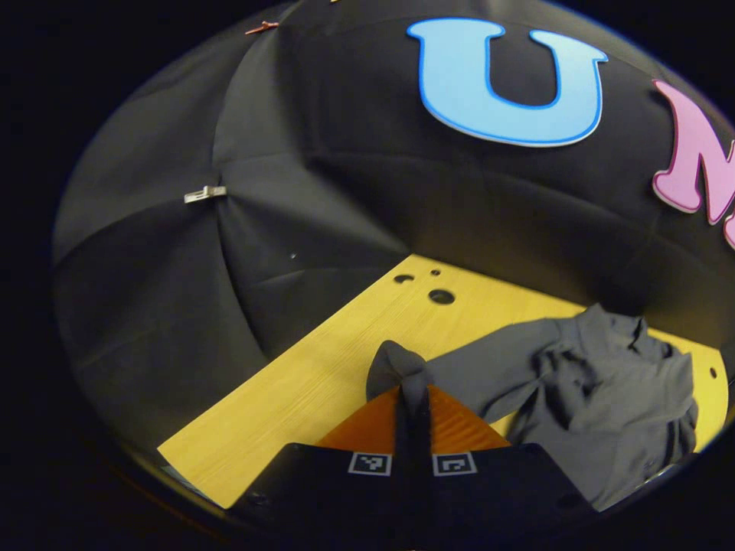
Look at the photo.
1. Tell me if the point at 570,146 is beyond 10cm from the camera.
yes
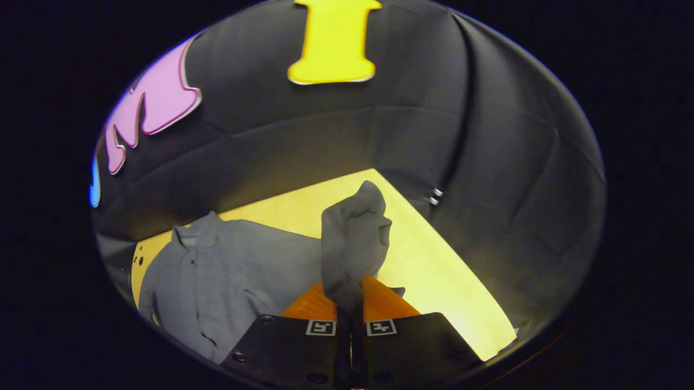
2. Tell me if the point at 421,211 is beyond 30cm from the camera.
yes
